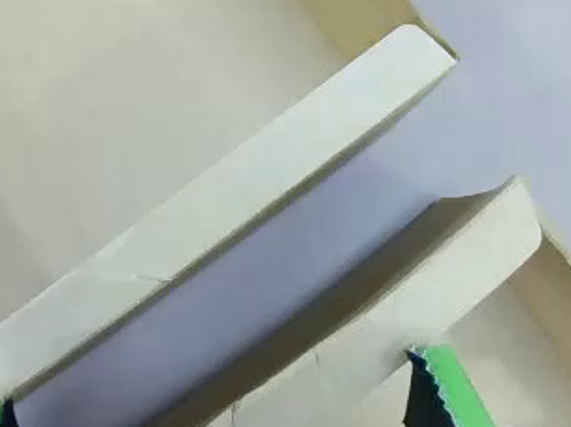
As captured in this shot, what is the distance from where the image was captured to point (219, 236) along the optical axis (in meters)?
0.149

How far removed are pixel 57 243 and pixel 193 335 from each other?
58 millimetres

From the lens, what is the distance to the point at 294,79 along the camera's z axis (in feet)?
0.783

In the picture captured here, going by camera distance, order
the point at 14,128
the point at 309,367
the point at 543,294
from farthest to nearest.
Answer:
the point at 14,128 → the point at 543,294 → the point at 309,367

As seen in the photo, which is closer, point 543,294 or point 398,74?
point 398,74

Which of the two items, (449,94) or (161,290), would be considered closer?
(161,290)

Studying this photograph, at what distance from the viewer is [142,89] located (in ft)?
0.773

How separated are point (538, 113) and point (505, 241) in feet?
0.345

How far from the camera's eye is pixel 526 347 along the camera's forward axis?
23.8 cm

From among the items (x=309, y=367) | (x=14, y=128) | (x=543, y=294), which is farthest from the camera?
(x=14, y=128)

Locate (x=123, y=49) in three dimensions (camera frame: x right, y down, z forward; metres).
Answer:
(-0.057, -0.059, 0.236)

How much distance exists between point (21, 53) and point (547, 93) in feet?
0.646

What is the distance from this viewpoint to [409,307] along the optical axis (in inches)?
6.05

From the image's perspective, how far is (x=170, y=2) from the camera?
23.7 centimetres

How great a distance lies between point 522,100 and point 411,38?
10.6cm

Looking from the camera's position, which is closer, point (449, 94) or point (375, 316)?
point (375, 316)

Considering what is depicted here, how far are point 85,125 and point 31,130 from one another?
0.82 inches

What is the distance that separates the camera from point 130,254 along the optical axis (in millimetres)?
147

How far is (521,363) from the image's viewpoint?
23.7 cm

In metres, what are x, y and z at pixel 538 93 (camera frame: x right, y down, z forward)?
(0.096, -0.044, 0.244)

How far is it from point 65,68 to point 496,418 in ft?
0.664

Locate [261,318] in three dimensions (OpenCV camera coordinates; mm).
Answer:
(-8, 36, 234)

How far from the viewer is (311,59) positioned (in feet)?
0.786
